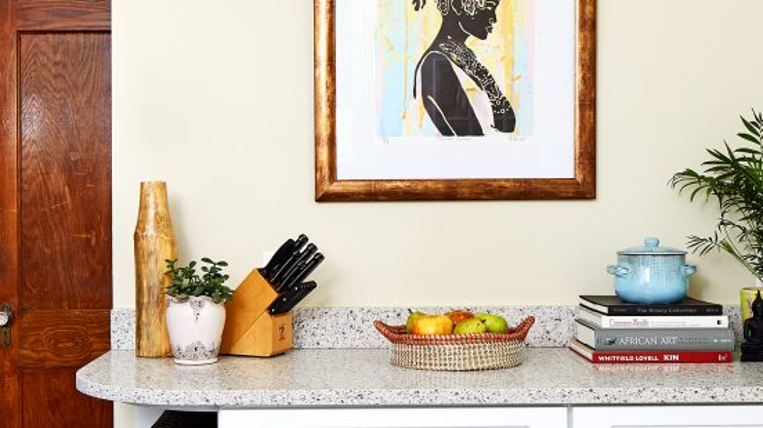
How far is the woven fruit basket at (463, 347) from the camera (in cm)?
233.4
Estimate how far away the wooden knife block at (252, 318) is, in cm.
256.6
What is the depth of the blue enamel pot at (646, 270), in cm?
251.6
